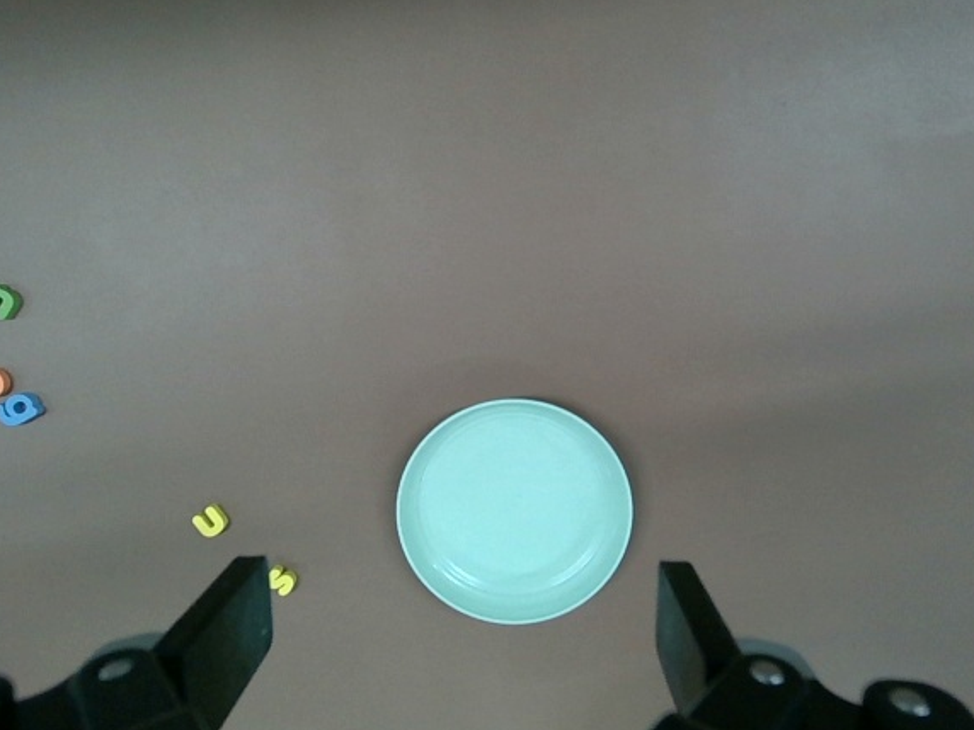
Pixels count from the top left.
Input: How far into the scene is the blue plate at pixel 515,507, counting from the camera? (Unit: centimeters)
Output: about 57.2 cm
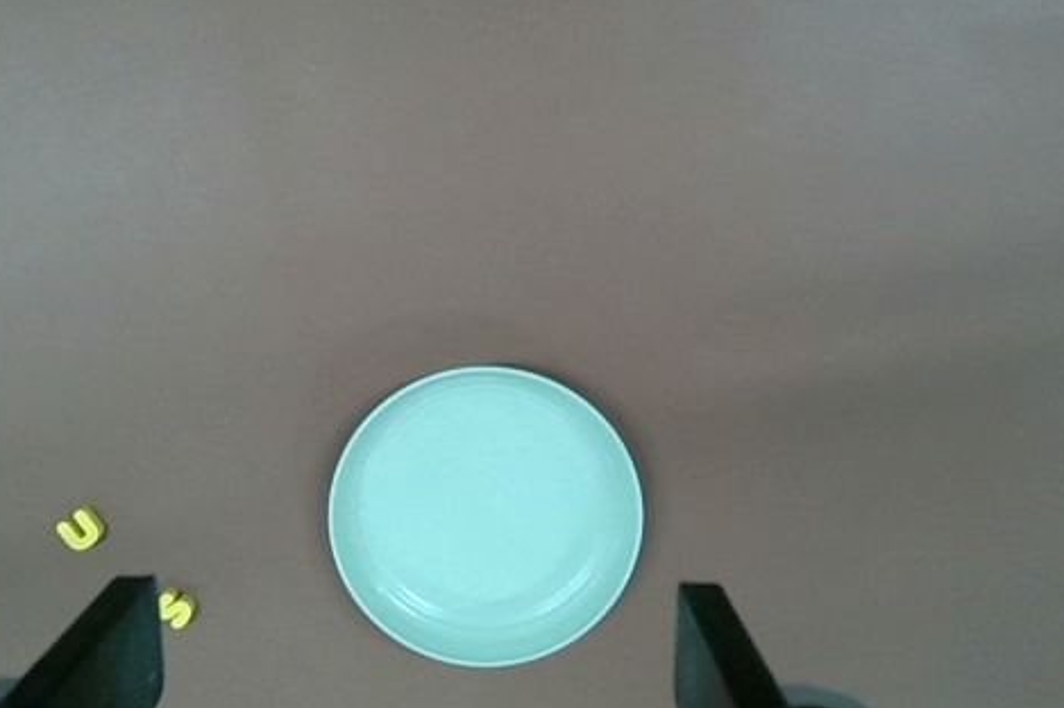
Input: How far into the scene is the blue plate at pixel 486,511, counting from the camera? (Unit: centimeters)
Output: about 57.2 cm
